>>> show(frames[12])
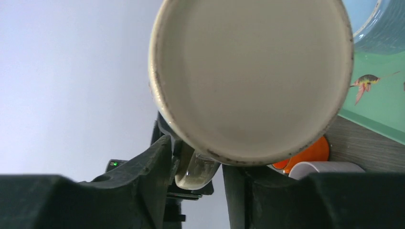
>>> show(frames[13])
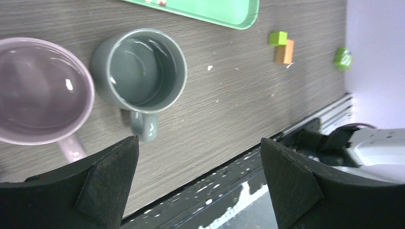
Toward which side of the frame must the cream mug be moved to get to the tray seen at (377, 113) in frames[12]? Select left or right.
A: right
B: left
A: right
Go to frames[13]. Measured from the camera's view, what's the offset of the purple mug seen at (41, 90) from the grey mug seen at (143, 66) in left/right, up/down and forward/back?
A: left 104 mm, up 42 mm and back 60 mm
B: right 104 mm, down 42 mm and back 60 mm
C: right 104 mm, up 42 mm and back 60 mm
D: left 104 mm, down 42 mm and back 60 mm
D: left 104 mm, down 42 mm and back 60 mm
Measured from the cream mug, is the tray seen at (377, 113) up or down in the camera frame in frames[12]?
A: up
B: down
B: down
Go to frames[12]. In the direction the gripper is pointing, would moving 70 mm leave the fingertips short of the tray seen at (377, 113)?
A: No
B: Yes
B: Yes
